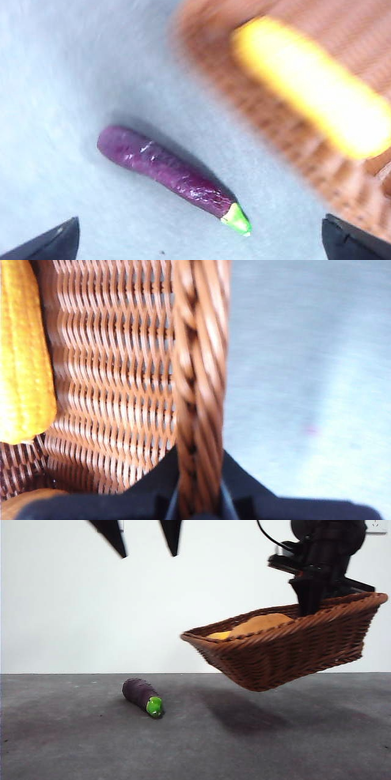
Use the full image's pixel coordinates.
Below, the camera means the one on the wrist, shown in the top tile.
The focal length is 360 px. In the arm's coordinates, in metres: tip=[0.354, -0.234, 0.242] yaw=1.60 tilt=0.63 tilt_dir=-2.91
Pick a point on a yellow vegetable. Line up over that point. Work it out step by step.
Yellow vegetable: pixel (316, 87)
Spot straight below the gripper: (237, 241)
Error right in the picture ≈ 0.068 m
Error up in the picture ≈ 0.111 m
Picture right, in the arm's axes = (cos(yaw), sin(yaw)) = (cos(1.60), sin(1.60)) = (-0.029, 1.000)
Picture up, in the arm's axes = (-sin(yaw), cos(yaw)) = (-1.000, -0.029)
Move = error right * picture right + error up * picture up = 0.068 * (-0.029, 1.000) + 0.111 * (-1.000, -0.029) = (-0.113, 0.065) m
Goal = tip + move = (0.354, -0.234) + (-0.113, 0.065) = (0.241, -0.169) m
Distance to move = sqrt((-0.113)^2 + 0.065^2) = 0.130 m
Already lined up (within 0.02 m)? 0.130 >= 0.02, so no
